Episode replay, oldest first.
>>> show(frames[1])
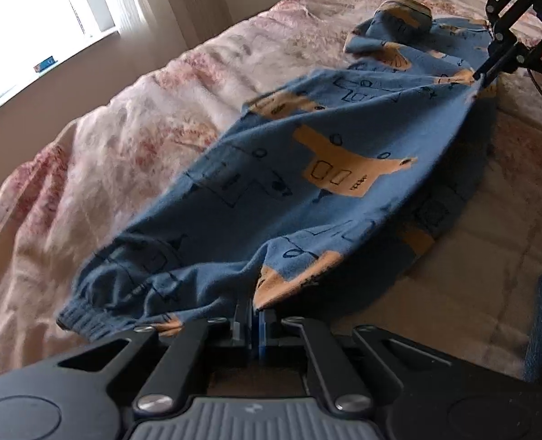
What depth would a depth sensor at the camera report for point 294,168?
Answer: Around 210 mm
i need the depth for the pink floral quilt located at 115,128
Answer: Around 355 mm
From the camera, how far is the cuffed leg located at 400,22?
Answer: Around 383 mm
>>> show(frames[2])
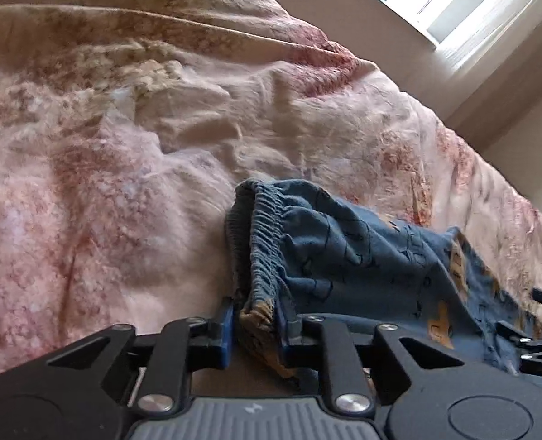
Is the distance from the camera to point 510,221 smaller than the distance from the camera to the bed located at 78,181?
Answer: No
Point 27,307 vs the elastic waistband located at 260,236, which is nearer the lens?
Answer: Point 27,307
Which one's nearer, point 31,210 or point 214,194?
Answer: Point 31,210
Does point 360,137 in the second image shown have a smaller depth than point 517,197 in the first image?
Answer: No
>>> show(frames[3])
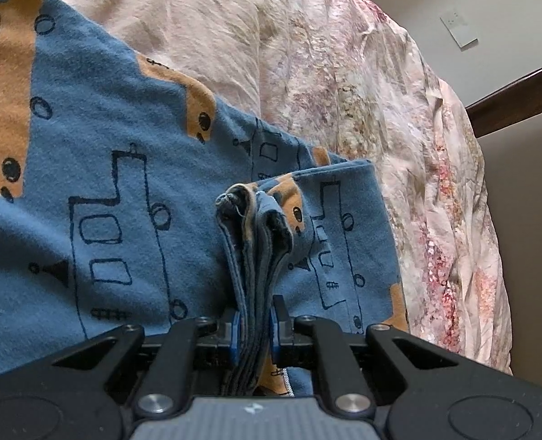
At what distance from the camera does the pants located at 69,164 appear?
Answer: Around 108 mm
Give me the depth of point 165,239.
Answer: Around 132 mm
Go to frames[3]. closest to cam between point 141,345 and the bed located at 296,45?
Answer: Point 141,345
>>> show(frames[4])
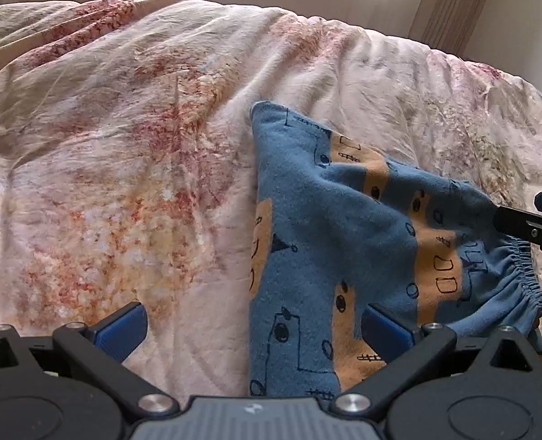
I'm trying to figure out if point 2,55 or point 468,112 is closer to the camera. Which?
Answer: Point 2,55
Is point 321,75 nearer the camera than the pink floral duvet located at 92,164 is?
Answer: No
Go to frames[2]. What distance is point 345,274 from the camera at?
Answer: Around 198 mm
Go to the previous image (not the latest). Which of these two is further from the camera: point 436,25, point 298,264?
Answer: Point 436,25
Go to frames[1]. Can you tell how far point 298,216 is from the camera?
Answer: Around 193 mm
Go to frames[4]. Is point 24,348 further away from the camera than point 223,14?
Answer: No
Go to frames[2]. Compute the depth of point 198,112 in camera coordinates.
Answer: Around 214 mm
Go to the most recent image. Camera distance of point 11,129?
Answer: Around 213 mm
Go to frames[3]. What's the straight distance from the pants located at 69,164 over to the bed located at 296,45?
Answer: Around 216 mm
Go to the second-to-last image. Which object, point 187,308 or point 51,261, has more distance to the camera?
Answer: Point 187,308
